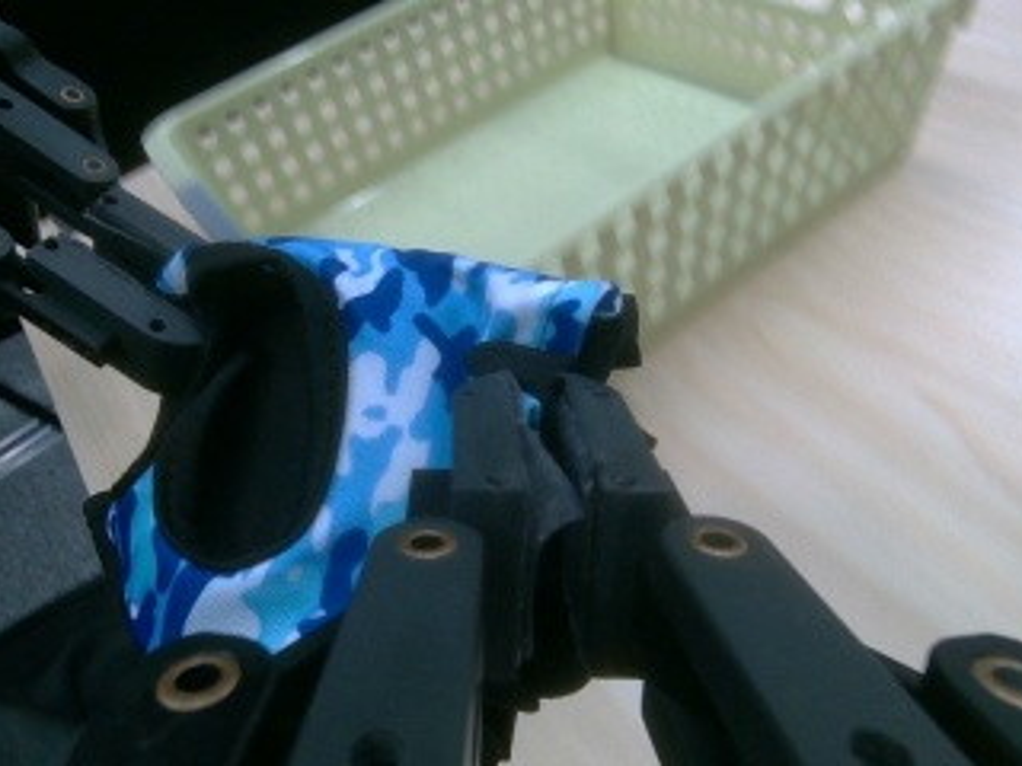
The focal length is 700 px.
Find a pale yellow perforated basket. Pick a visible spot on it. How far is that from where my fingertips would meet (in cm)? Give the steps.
Where the fingertips would meet: pixel (519, 423), depth ≈ 11.2 cm
Pale yellow perforated basket: pixel (608, 138), depth ≈ 37.3 cm
Ahead = object depth − fingertip depth = 37.3 − 11.2 = 26.1 cm
Right of the fingertips ≈ 6.8 cm
Down from the fingertips ≈ -13.8 cm
Straight-line distance = √(ahead² + right² + down²) = √(26.1² + 6.8² + (-13.8)²) = 30.3 cm
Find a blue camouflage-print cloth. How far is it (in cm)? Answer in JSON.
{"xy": [429, 304], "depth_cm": 10.3}
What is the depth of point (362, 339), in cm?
10.1
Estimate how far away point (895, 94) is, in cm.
27.5
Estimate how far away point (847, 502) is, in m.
0.220
